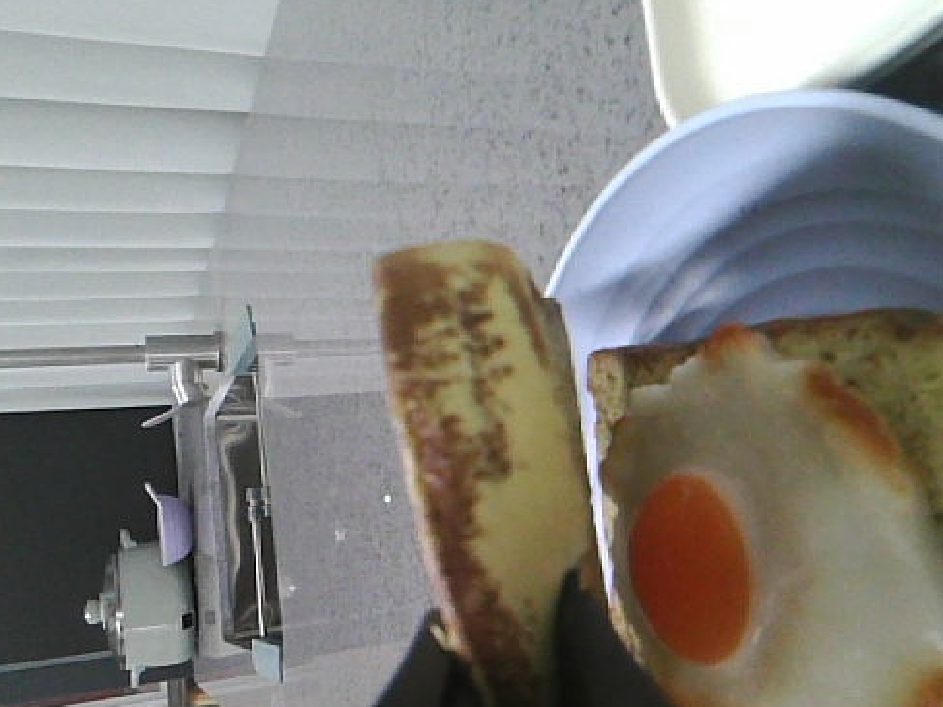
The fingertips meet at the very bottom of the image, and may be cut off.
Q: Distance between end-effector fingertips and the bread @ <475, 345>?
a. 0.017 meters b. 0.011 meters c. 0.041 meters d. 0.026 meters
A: c.
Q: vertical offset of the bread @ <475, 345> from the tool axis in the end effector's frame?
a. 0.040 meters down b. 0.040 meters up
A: b.
